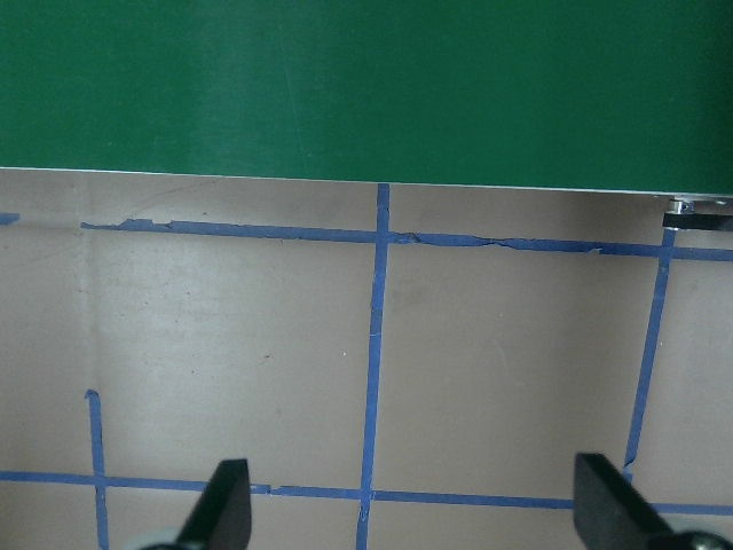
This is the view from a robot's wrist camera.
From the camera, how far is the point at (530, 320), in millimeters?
456 millimeters
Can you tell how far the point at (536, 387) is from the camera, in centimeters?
46.9 centimeters
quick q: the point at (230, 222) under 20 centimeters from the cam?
No
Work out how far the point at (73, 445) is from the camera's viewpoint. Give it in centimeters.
48.1 centimeters
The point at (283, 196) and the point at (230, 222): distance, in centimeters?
4.9 centimeters
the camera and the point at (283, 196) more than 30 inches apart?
No
